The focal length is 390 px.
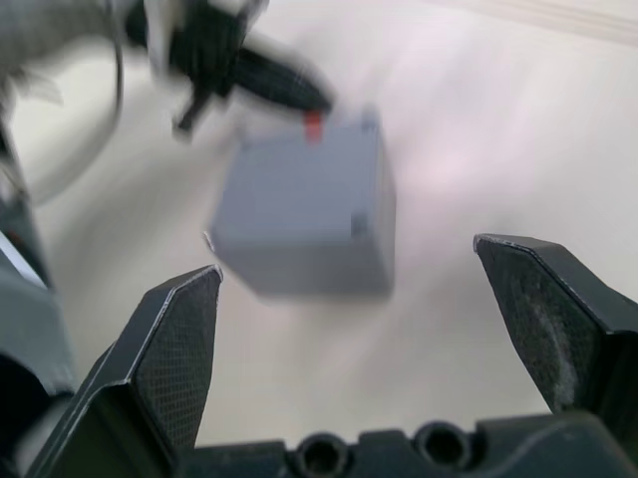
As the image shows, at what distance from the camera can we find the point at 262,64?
247 mm

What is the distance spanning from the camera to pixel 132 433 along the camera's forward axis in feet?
0.201

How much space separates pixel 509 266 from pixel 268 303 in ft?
0.496

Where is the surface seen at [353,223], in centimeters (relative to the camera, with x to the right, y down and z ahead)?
(1.5, -0.5, 16.6)

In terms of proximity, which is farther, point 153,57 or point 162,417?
point 153,57

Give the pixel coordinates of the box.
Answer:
(299, 210)

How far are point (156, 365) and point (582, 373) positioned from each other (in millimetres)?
71

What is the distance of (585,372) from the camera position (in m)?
0.063

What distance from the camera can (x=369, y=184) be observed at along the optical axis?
17.6 cm

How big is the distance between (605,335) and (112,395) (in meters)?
0.075

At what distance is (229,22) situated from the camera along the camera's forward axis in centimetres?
23.2

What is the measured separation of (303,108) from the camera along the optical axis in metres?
0.262

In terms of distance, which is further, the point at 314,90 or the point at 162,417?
the point at 314,90

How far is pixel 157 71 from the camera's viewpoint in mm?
241

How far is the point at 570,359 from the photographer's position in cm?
6.6

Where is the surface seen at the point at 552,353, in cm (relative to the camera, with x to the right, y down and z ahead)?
(4.3, 2.2, 7.2)

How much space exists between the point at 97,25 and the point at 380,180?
0.642 ft
